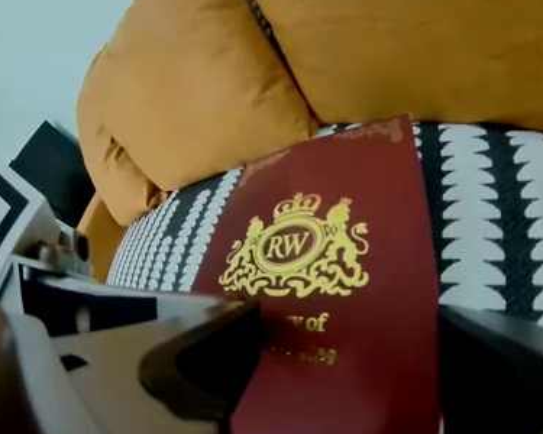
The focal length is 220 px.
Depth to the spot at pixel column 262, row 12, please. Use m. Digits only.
0.214
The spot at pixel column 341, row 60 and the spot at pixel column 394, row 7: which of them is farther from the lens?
spot at pixel column 341, row 60
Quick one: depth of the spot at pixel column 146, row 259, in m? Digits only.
0.493
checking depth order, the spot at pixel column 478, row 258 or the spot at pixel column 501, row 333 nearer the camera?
spot at pixel column 501, row 333
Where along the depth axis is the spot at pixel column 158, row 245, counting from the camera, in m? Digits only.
0.475
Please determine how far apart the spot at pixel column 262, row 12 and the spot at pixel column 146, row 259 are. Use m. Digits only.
0.511
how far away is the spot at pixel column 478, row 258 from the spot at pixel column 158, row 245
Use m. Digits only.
0.531
